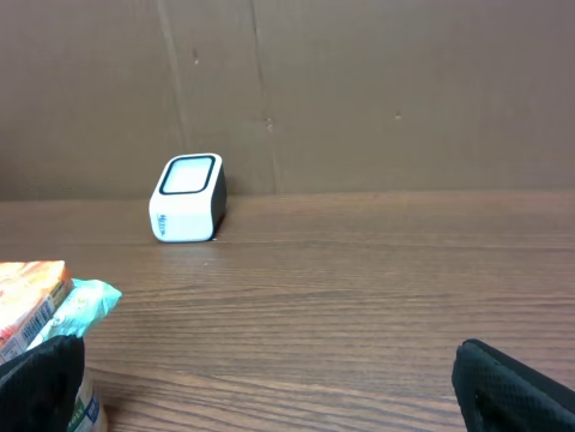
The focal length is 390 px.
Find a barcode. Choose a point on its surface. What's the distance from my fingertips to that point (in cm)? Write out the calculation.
Where the fingertips would meet: at (268, 357), depth ~ 9.5 cm
Barcode: at (31, 328), depth ~ 22.4 cm
Forward = object depth - fingertip depth = 22.4 - 9.5 = 12.9 cm
Right of the fingertips ~ -13.8 cm
Down from the fingertips ~ 3.1 cm
Total distance = sqrt(forward**2 + right**2 + down**2) = sqrt(12.9**2 + (-13.8)**2 + 3.1**2) = 19.1 cm
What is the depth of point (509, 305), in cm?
35.3
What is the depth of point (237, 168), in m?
0.657
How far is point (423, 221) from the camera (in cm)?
51.3
